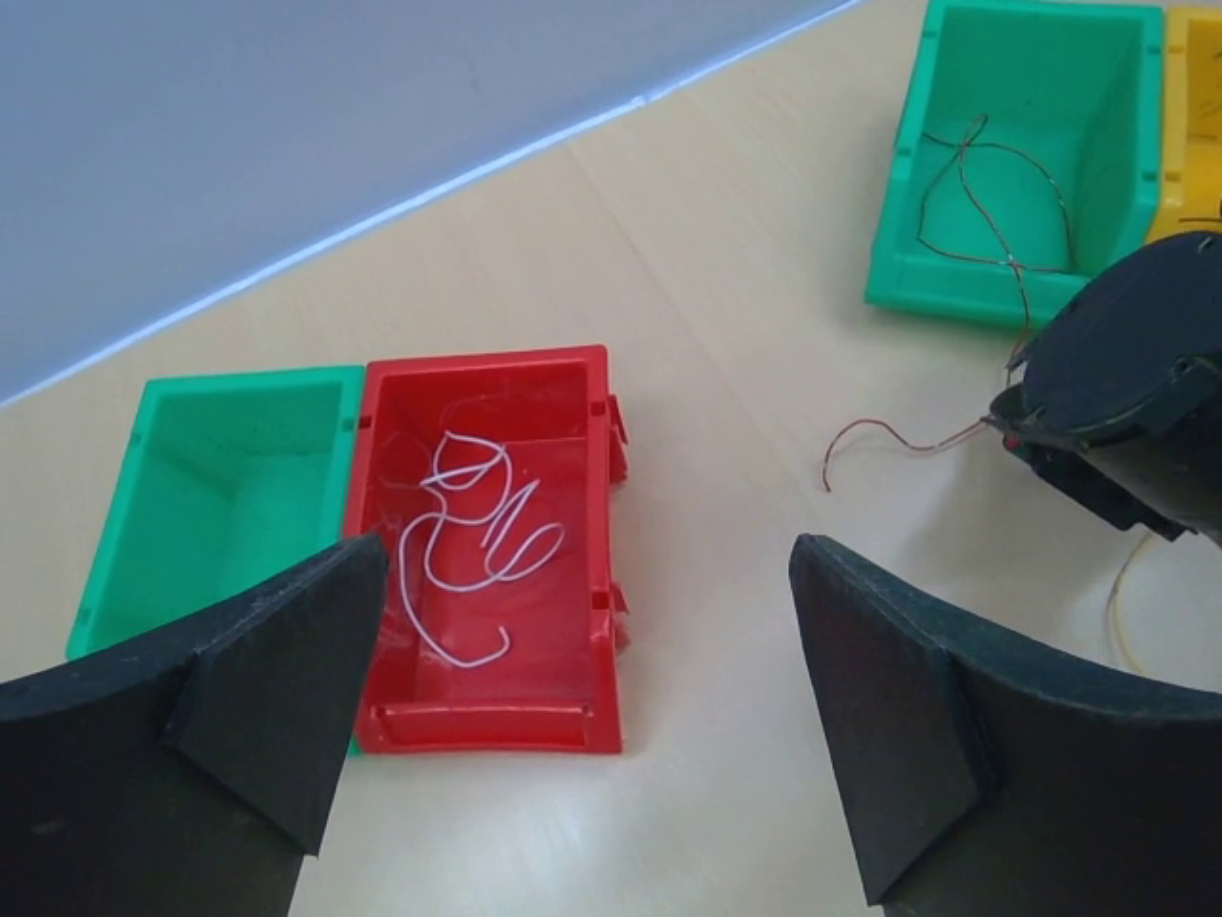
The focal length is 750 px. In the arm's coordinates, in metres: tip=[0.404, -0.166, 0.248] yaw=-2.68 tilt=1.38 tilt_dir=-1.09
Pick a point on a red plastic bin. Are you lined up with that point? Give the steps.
Red plastic bin: pixel (558, 425)
Going straight down, the gripper lands at: (673, 734)
Offset right in the picture ≈ -0.052 m
Offset up in the picture ≈ 0.154 m
Picture right, in the arm's axes = (cos(yaw), sin(yaw)) = (cos(-2.68), sin(-2.68)) = (-0.895, -0.445)
Picture up, in the arm's axes = (-sin(yaw), cos(yaw)) = (0.445, -0.895)
Move = offset right * picture right + offset up * picture up = -0.052 * (-0.895, -0.445) + 0.154 * (0.445, -0.895) = (0.115, -0.115) m
Target = tip + move = (0.404, -0.166) + (0.115, -0.115) = (0.519, -0.281) m
Length of the move = sqrt(0.115^2 + (-0.115)^2) = 0.163 m
Lined up (within 0.02 m)? 0.163 >= 0.02, so no
